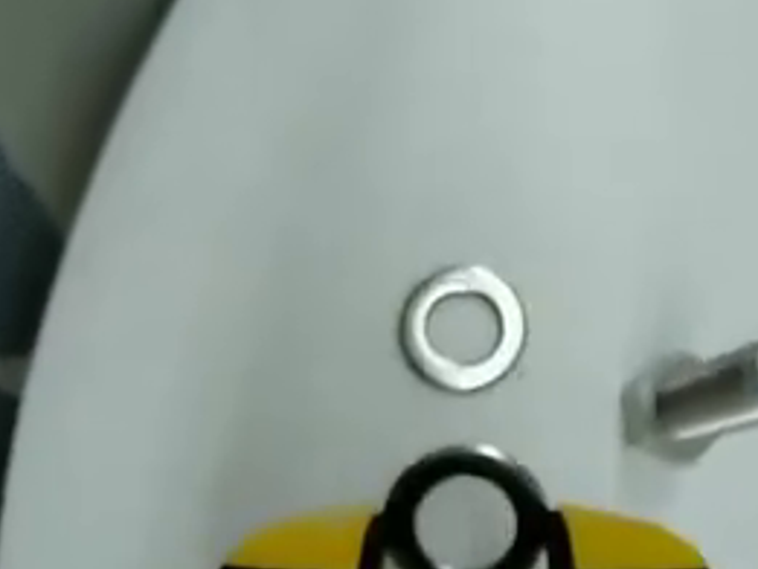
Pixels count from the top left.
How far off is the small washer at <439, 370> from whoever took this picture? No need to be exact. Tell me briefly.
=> Looking through the camera, the small washer at <439, 370> is about 7 inches away.
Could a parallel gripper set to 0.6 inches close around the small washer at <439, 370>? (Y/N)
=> N.
